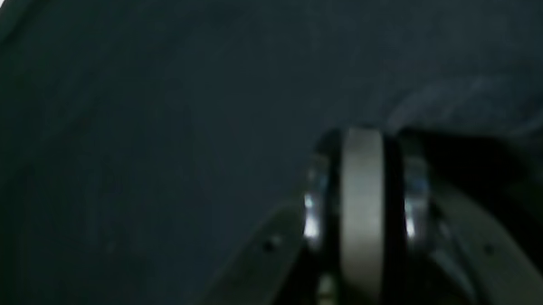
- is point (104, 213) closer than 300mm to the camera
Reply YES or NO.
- NO
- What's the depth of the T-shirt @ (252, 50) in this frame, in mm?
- 287mm from the camera.
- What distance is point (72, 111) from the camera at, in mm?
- Depth: 419mm.
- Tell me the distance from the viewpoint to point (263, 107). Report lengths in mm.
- It's 275mm away.
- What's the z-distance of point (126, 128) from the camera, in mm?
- Close to 366mm.
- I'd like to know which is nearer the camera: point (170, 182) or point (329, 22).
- That would be point (329, 22).
